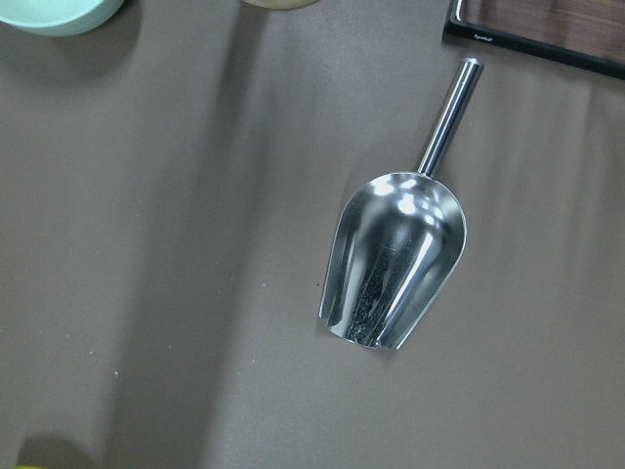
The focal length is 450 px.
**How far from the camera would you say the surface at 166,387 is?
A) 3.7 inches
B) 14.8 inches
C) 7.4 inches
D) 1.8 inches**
B

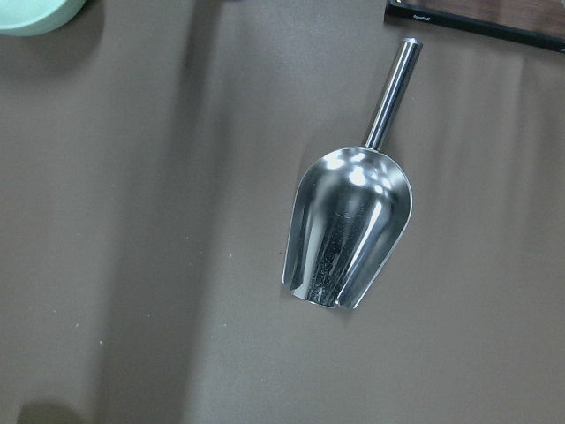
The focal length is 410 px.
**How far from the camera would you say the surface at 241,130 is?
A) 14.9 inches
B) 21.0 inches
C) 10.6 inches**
A

